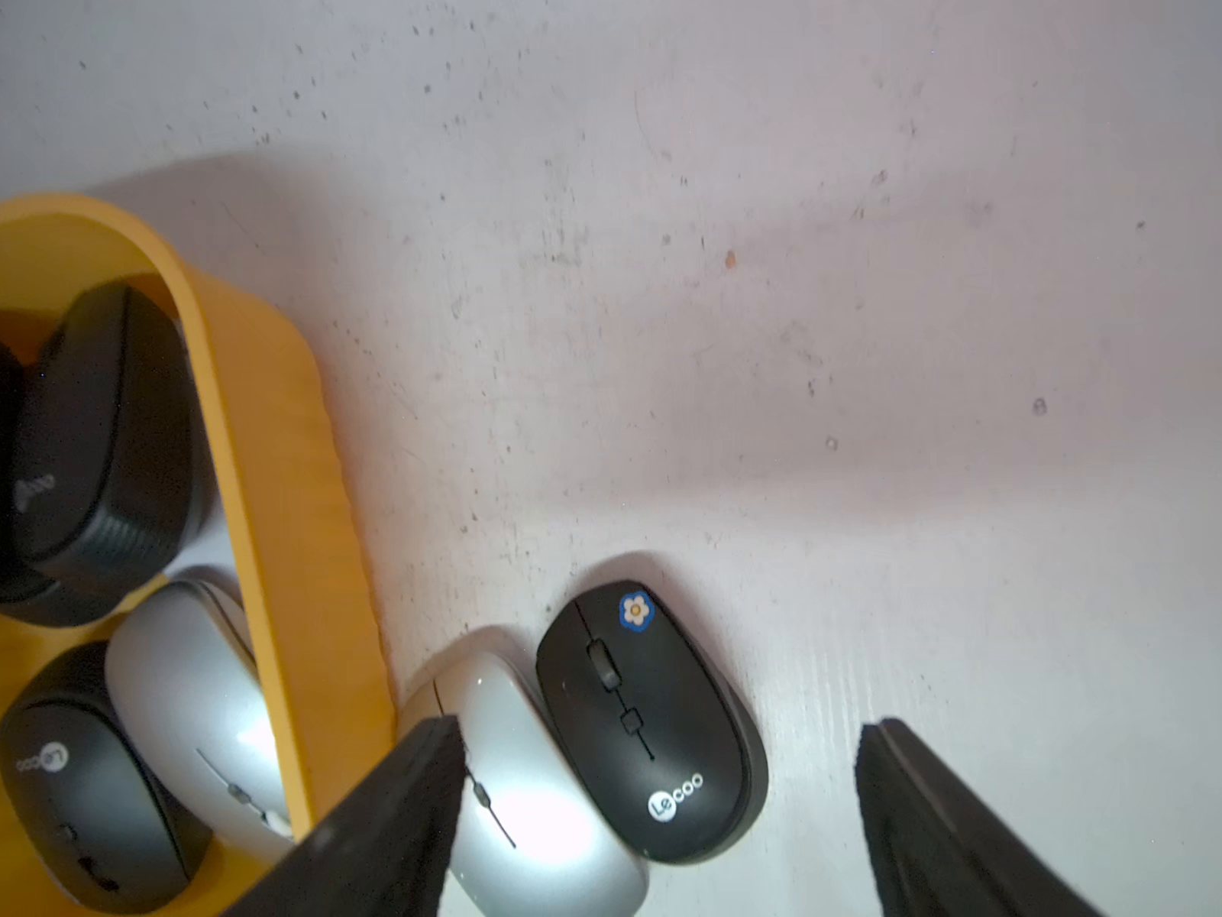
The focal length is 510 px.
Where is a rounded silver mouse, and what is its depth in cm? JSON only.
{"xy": [178, 660], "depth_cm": 17.6}
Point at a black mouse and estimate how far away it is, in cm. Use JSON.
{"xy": [651, 720], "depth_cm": 17.4}
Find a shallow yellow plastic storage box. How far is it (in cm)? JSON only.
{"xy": [305, 587], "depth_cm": 16.6}
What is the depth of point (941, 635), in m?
0.199
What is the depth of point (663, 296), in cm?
20.7
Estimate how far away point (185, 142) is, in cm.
21.8
